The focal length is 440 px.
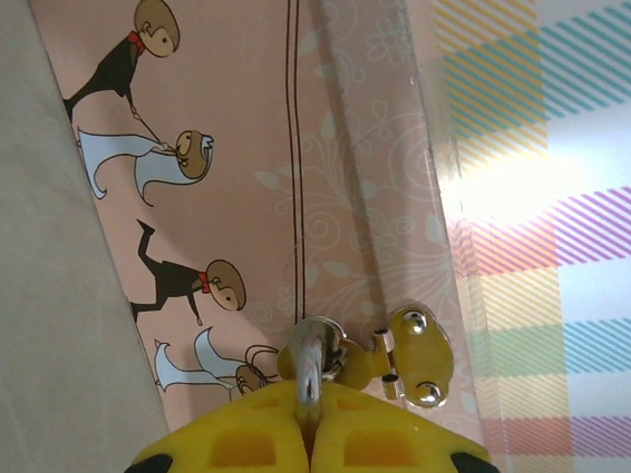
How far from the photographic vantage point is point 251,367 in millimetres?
104

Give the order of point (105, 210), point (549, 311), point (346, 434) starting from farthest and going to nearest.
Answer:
point (549, 311), point (105, 210), point (346, 434)

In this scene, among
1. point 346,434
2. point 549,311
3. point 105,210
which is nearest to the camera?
point 346,434

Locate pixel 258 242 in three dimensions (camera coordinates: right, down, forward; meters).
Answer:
(-0.013, 0.001, 0.097)

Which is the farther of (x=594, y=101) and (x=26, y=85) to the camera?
(x=594, y=101)

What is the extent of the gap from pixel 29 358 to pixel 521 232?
505 mm

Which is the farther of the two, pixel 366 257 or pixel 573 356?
pixel 573 356

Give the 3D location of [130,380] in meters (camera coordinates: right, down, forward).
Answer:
(-0.049, 0.038, 0.114)

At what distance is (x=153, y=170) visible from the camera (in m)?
0.10

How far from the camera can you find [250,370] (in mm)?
105

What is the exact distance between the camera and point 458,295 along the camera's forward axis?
0.283 feet

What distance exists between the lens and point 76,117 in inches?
4.23

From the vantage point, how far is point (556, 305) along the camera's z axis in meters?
0.54

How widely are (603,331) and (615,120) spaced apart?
0.877 ft

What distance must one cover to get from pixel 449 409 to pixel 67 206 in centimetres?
10.1

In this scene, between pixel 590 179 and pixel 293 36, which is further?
pixel 590 179

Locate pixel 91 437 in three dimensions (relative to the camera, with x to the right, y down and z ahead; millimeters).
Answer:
(-53, 48, 100)

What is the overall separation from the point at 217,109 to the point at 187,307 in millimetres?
48

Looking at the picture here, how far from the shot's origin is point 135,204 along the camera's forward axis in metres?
0.11

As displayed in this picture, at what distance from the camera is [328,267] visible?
0.300 feet

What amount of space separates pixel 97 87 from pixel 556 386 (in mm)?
676

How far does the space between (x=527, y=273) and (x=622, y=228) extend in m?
0.11

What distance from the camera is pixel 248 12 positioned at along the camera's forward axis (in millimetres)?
88
